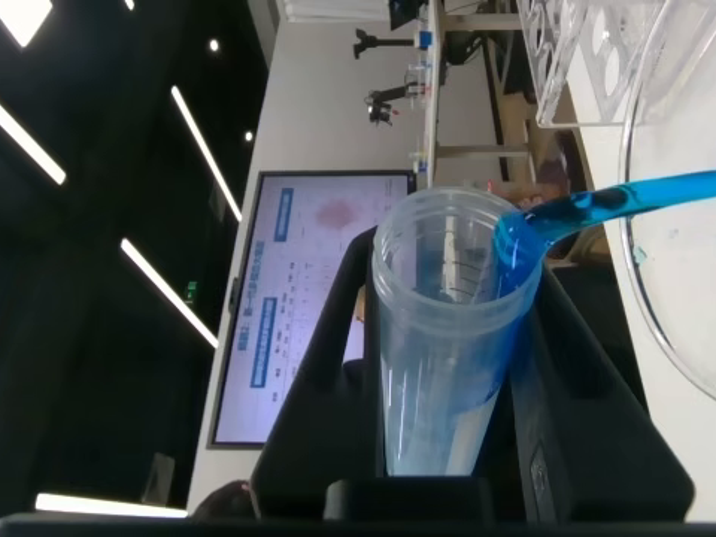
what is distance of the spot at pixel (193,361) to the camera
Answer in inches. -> 208.1 inches
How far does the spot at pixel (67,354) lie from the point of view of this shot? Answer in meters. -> 3.945 meters
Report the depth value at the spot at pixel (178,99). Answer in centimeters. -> 511.6 centimeters
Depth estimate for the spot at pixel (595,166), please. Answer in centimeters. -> 37.0 centimeters
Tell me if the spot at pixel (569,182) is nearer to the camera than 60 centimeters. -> nope
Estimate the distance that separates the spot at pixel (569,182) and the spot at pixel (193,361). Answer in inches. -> 192.3 inches
